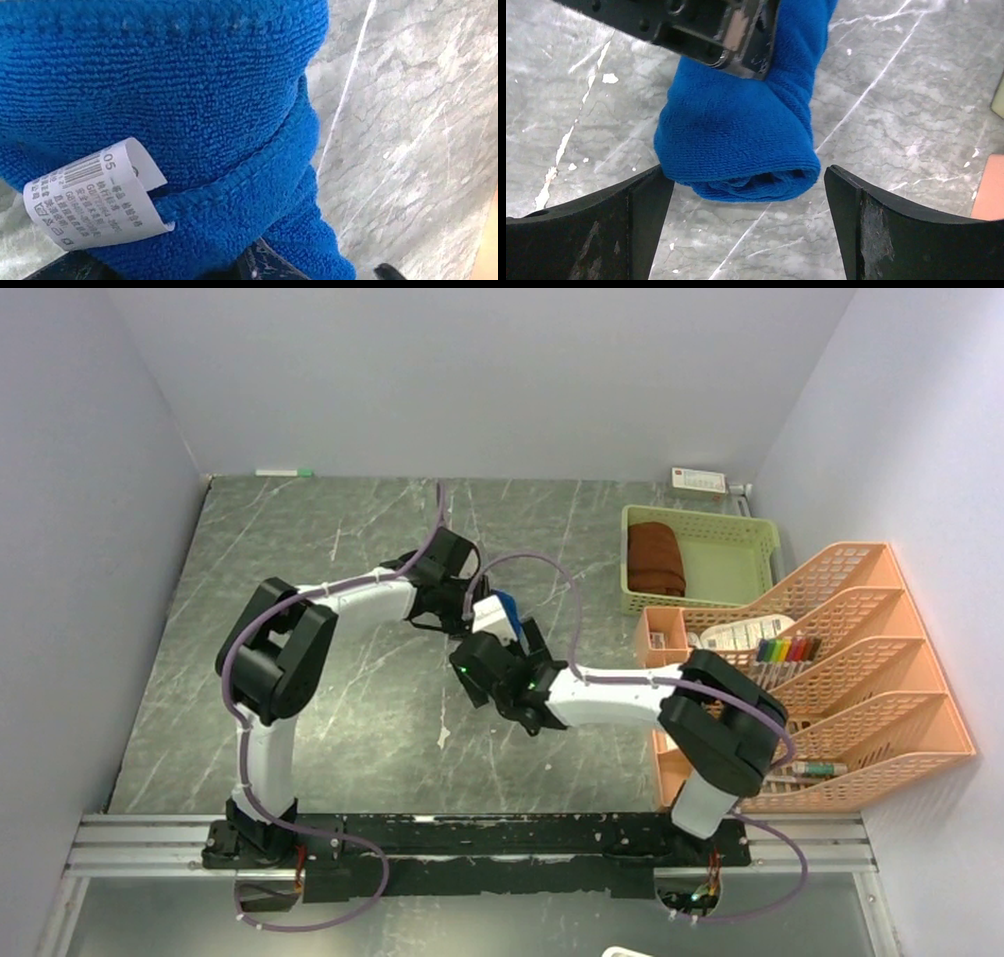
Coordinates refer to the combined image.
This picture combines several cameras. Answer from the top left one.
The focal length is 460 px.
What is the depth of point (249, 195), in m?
0.11
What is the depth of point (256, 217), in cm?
11.0
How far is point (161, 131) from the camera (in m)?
0.09
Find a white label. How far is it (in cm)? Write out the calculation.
Location: (94, 195)
Edges: (46, 230), (164, 177)
Size in pixels = √((164 - 46)² + (230 - 177)²) = 129 px
Actual size ≈ 2.9 cm
Distance from the camera = focal length · actual size / size in pixels = 460 · 2.9 / 129 = 10.3 cm
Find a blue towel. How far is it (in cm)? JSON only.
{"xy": [176, 87], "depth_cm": 8.9}
